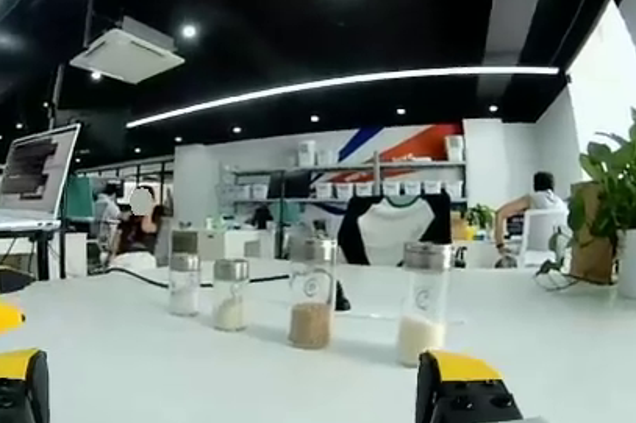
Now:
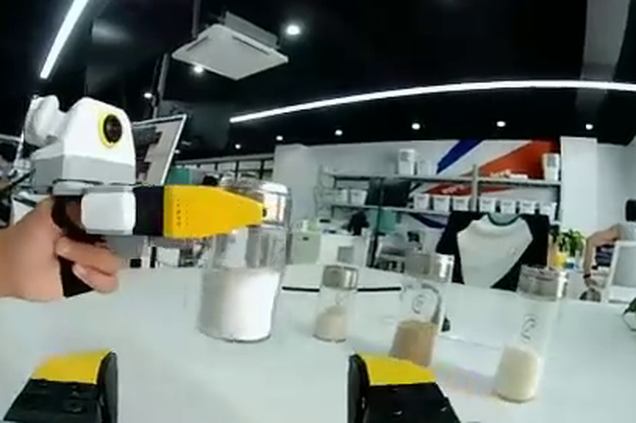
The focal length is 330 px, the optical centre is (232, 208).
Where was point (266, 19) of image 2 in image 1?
[163, 22]
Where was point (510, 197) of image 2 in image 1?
[414, 179]
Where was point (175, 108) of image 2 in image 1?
[73, 116]
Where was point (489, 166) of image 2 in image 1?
[391, 151]
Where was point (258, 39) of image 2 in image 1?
[155, 43]
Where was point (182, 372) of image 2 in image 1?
[92, 372]
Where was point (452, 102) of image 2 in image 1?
[351, 93]
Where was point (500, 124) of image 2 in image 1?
[401, 111]
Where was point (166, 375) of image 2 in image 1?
[77, 376]
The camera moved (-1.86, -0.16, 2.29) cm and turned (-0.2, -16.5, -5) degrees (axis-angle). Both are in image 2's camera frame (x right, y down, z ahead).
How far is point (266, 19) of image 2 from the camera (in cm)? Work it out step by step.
Same point in image 1: (163, 22)
Lens distortion: too large to triangulate
Depth by eye ≈ 307.8 cm
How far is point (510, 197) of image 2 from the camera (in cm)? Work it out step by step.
Same point in image 1: (414, 179)
Lens distortion: too large to triangulate
Depth by eye ≈ 343.0 cm
